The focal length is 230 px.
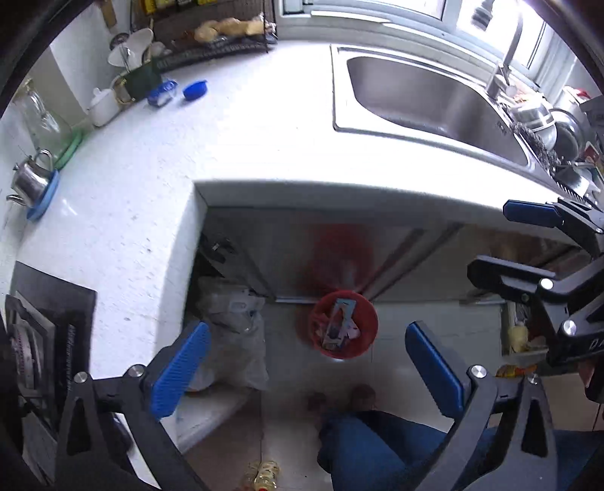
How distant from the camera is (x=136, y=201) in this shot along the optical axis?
211 millimetres

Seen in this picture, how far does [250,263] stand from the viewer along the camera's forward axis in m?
0.50

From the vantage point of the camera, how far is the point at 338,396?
789mm

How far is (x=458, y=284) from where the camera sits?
2.002ft

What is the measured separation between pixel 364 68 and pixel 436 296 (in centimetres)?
81.5

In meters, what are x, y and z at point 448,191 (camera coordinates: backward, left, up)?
(-0.206, -0.155, 0.066)

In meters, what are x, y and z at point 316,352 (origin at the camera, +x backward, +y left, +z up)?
(-0.861, -0.051, -0.396)

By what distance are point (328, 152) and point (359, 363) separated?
2.793 feet

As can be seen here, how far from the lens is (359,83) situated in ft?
1.46

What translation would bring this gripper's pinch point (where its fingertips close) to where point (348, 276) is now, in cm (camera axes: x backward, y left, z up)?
(-42.7, -11.0, -2.2)

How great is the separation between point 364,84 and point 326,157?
0.42 metres

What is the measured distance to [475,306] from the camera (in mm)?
914

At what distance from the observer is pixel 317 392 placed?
795mm

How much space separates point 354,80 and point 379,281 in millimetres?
533

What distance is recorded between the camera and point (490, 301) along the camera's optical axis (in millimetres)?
893

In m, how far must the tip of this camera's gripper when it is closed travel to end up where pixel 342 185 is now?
0.14

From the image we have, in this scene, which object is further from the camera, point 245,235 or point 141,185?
point 245,235

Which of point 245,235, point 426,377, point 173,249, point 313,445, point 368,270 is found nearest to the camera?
point 426,377

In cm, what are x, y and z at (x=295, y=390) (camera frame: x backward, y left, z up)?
(-80.0, 3.3, -54.5)

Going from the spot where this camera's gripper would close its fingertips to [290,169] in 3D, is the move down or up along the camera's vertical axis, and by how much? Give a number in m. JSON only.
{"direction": "up", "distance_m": 0.117}

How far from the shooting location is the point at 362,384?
2.650ft

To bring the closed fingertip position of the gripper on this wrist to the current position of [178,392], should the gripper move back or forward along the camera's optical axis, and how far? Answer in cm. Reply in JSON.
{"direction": "back", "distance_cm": 6.2}

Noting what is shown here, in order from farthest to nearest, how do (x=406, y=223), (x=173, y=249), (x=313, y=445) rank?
(x=313, y=445) > (x=406, y=223) > (x=173, y=249)

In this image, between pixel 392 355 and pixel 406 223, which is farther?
pixel 392 355

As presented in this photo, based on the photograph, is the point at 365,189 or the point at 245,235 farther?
the point at 245,235

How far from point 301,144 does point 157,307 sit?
215mm

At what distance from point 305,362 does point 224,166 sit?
82.1 centimetres
